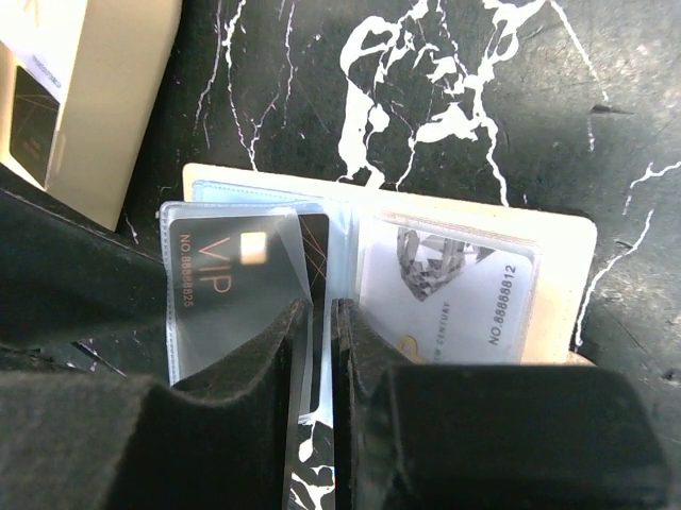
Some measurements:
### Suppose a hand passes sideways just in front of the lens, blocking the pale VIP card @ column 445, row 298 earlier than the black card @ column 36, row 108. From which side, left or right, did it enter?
right

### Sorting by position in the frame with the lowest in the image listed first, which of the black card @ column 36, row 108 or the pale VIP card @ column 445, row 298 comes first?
the pale VIP card

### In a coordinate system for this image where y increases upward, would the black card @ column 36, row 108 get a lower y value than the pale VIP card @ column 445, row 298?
no

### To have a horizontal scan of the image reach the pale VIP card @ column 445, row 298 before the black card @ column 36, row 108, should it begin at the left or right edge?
right

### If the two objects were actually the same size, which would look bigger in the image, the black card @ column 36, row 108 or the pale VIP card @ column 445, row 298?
the pale VIP card

